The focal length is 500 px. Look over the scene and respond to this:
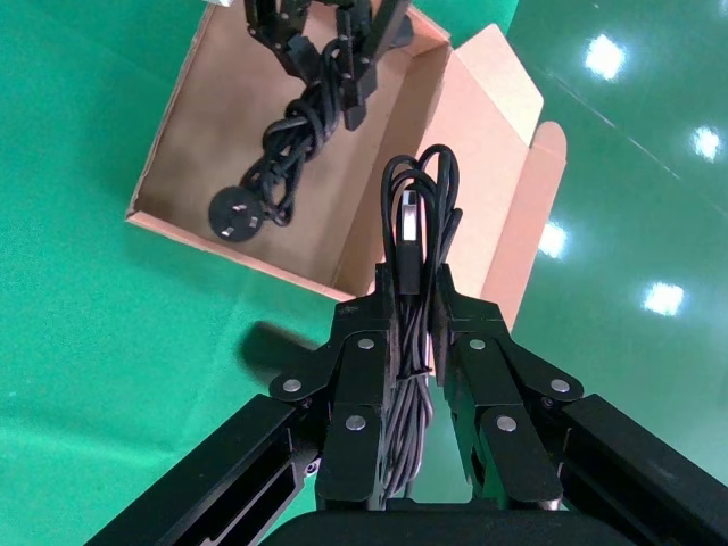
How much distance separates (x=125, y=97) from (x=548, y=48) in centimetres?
43.4

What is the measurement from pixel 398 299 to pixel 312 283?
0.24 metres

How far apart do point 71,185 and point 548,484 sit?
0.37 m

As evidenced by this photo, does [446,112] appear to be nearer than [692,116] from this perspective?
Yes

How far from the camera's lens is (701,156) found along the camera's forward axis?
2.299ft

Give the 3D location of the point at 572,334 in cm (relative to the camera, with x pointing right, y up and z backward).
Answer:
(25.9, -7.7, -60.3)

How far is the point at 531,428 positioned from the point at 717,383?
90.6 centimetres

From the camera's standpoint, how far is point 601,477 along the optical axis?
0.09 metres

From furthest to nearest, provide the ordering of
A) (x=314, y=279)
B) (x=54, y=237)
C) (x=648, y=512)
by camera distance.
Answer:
(x=314, y=279)
(x=54, y=237)
(x=648, y=512)

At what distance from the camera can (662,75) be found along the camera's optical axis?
64.1 cm

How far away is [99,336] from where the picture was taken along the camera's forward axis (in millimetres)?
362

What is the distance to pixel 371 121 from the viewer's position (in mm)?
444

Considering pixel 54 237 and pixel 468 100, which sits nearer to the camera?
pixel 54 237

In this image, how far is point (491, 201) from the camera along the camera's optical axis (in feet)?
1.69

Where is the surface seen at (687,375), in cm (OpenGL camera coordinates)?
(49.9, -15.9, -73.7)

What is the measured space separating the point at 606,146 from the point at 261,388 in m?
0.50

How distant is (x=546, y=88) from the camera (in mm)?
545

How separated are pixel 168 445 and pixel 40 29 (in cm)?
30.5

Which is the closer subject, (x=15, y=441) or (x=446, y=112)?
(x=15, y=441)

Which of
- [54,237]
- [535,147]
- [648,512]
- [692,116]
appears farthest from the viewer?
[692,116]

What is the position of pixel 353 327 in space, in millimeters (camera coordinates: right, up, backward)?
(-3, -13, -122)

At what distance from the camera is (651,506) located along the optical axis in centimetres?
7.6

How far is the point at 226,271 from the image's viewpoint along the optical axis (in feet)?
1.31
